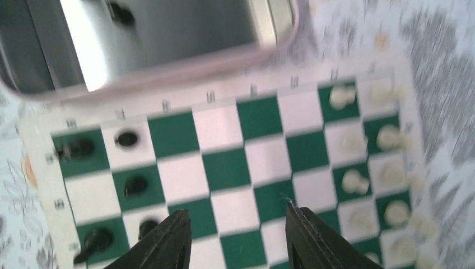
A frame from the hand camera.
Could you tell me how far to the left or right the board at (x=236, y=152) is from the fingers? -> Left 7 millimeters.
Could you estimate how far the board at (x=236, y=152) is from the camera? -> 205 millimeters.
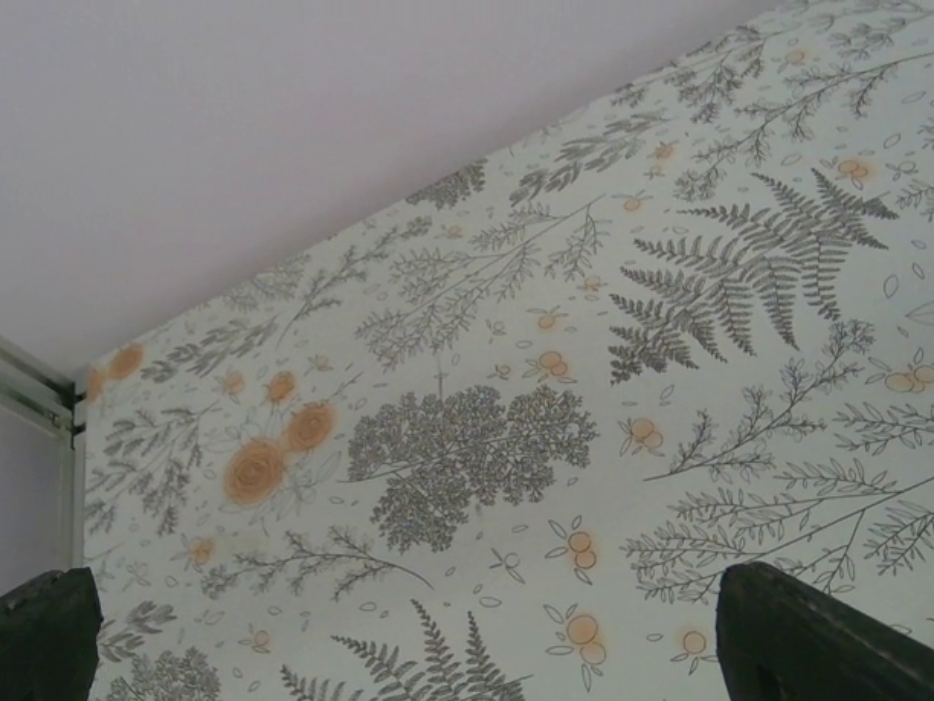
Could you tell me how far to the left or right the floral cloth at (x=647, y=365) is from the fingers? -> Right 120 millimeters.
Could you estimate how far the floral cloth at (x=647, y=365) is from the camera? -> 322 millimeters.
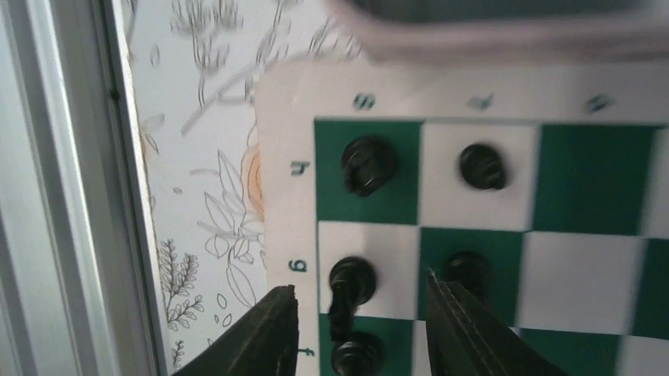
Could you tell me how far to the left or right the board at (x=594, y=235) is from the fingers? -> Right 76 millimeters.
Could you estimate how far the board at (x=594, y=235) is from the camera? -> 122 millimeters.
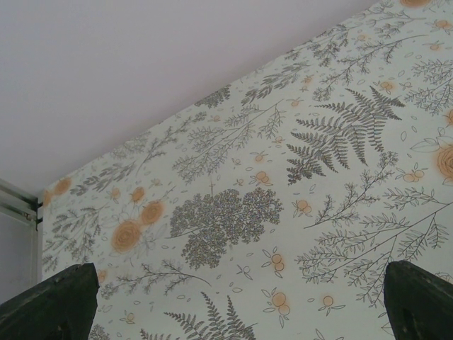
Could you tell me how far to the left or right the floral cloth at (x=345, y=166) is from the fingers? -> Right 113 millimeters.
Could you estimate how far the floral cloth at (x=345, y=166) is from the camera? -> 322 millimeters.
